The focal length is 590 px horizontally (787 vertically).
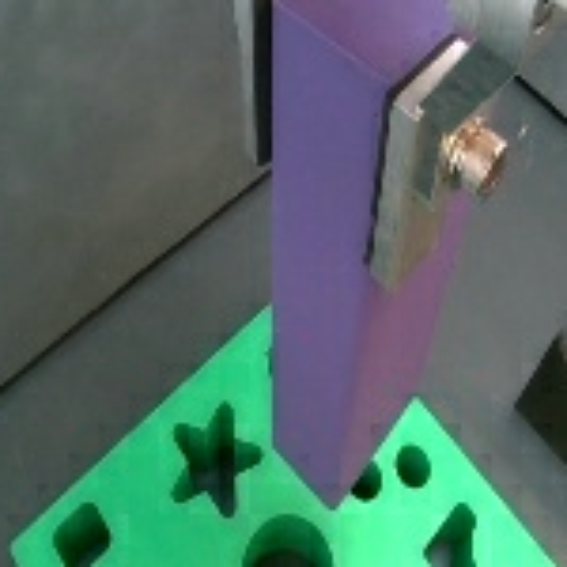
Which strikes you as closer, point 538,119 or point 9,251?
point 9,251

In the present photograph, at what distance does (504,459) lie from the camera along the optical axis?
0.41 metres

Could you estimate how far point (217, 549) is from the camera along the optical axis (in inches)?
12.95

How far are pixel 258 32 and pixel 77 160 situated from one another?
0.34 metres

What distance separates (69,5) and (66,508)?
0.871ft

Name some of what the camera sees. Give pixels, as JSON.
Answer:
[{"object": "green board", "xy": [100, 538]}]

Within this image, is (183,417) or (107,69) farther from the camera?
(107,69)

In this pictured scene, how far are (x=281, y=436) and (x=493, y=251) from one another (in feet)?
1.06

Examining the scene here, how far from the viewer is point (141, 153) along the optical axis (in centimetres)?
46.0

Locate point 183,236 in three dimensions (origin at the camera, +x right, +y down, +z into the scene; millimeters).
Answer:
(-81, -28, 483)

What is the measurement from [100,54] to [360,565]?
328 mm

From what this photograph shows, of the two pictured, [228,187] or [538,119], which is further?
[538,119]

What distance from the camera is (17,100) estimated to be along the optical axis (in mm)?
422

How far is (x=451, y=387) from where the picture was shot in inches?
17.25

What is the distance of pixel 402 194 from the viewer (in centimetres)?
12.1

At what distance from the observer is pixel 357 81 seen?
0.397 feet

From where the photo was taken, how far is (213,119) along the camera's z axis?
486 mm

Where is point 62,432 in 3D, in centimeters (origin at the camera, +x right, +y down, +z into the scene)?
(-15.2, 7.7, 40.8)
